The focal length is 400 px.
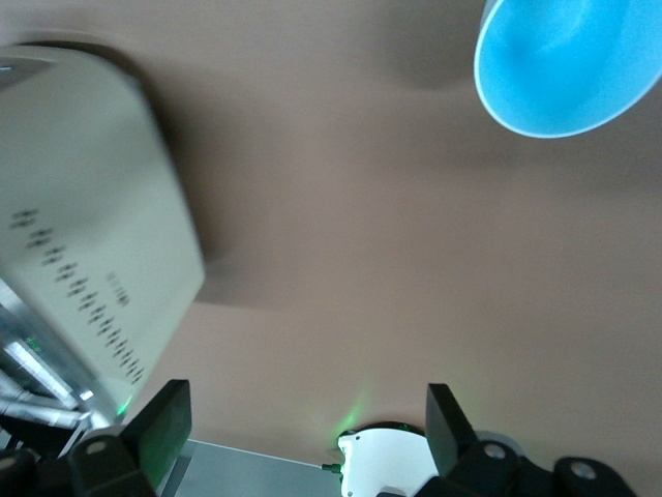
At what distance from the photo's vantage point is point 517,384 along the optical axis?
1.551 feet

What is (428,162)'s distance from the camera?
0.989ft

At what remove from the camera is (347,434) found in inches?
25.57

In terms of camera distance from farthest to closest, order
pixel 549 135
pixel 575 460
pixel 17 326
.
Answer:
pixel 17 326, pixel 549 135, pixel 575 460

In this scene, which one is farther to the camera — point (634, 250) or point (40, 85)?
point (634, 250)

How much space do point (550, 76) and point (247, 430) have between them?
719mm

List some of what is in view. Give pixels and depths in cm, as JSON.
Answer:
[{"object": "cream toaster", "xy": [93, 260], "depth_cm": 25.4}]

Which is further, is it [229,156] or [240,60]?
[229,156]

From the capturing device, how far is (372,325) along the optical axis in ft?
1.471

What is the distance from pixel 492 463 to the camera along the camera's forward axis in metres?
0.100

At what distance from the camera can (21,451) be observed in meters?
0.103

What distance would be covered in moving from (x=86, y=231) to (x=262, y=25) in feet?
0.564

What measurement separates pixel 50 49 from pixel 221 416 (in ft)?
2.014

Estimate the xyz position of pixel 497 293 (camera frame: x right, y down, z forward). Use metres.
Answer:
(0.154, 0.038, 0.379)

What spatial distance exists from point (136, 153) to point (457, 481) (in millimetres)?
287

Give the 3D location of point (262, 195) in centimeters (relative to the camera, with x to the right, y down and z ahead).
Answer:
(-6.3, -5.1, 35.3)

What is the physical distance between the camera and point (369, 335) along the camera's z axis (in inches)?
18.19

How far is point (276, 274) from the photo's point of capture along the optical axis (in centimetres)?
42.2
